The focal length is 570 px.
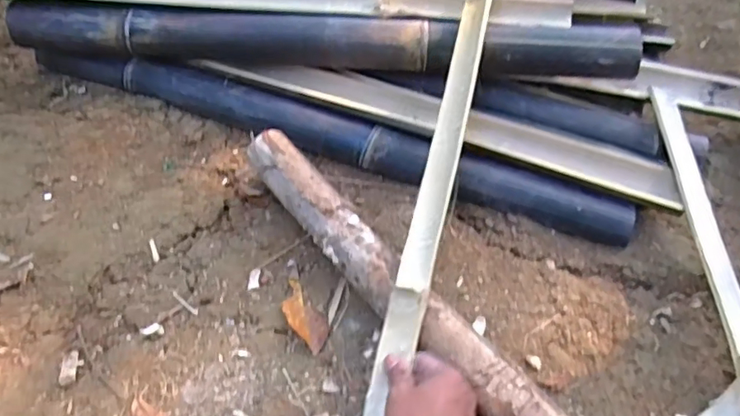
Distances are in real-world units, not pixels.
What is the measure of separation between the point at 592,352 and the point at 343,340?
0.928ft

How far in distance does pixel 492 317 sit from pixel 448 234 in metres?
0.129

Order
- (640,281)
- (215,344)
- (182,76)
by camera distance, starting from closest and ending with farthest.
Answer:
(215,344)
(640,281)
(182,76)

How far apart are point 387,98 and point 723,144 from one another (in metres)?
0.529

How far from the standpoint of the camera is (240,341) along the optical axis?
2.031 ft

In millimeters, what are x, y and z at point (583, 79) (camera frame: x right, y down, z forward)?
(311, -187, 828)

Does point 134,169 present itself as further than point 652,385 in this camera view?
Yes

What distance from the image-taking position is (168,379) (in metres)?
0.586

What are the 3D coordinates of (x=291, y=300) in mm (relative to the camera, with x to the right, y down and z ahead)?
(-89, 105, 647)

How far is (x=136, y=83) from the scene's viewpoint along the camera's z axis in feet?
2.783

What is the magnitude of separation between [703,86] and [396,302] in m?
0.634

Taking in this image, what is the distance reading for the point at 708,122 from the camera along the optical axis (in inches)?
35.94

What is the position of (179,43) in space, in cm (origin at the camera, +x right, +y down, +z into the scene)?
(-27.0, -23.4, 80.7)

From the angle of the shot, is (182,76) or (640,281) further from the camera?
(182,76)

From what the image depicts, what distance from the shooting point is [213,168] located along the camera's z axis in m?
0.783

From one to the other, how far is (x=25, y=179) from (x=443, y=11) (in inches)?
23.80

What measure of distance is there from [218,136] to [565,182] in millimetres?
484

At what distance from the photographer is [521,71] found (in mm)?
818

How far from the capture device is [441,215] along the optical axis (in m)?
0.618

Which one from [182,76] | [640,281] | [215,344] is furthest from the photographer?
[182,76]

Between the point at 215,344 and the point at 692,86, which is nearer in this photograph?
the point at 215,344

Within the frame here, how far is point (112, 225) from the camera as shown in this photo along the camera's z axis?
69.2 centimetres

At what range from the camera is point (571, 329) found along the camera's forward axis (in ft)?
2.159
